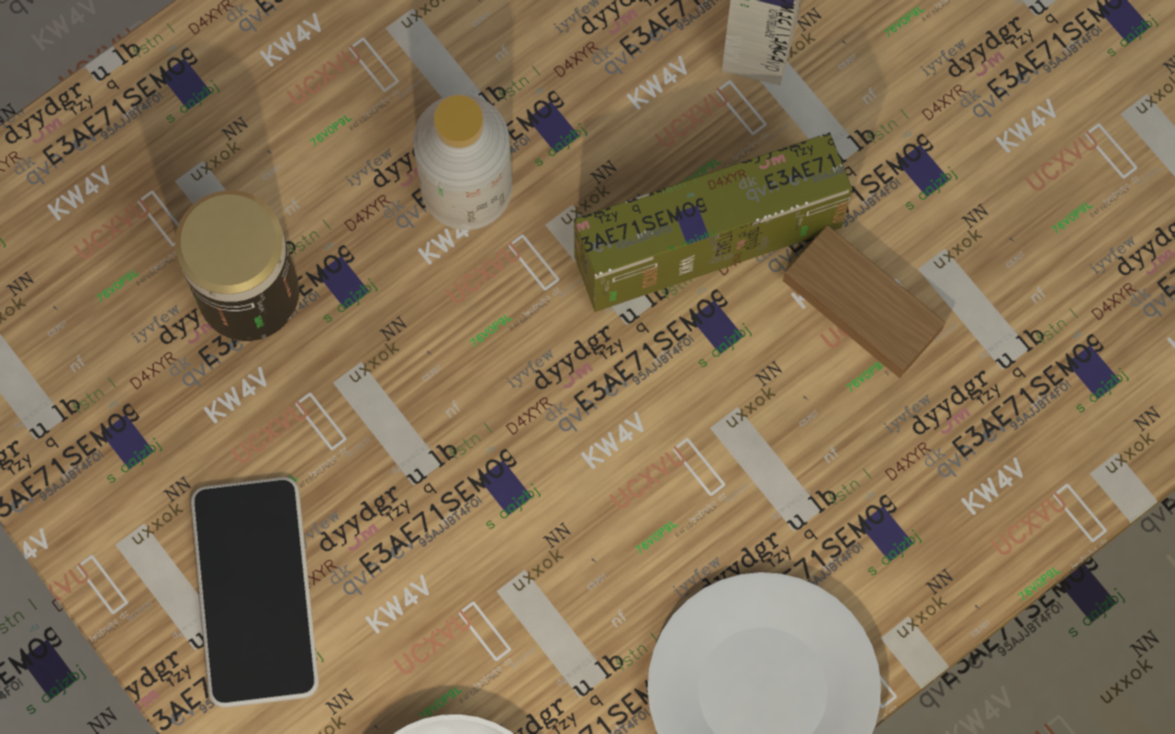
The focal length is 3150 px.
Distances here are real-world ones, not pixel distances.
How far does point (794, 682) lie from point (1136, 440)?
271mm

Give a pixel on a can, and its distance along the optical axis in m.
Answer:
(238, 265), 1.915 m

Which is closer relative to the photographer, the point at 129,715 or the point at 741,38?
the point at 741,38

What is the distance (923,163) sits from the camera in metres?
2.060

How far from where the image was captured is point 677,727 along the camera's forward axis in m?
1.954

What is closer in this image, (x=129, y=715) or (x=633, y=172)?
(x=633, y=172)

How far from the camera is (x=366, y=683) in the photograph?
6.480 ft

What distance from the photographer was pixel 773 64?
6.688 feet

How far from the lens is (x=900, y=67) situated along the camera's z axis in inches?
81.75

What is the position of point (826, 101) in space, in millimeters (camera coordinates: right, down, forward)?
(157, -175, 2071)

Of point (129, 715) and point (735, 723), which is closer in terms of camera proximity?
point (735, 723)

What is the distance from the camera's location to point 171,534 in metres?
1.998

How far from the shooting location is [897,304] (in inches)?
79.26

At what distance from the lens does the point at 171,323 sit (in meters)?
2.033

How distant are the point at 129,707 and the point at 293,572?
0.886 meters

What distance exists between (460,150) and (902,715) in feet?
3.461

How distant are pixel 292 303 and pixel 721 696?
0.370 m

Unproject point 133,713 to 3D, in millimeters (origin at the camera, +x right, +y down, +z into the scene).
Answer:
(-407, 311, 2822)

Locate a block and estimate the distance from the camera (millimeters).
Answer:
[863, 301], 2014 millimeters
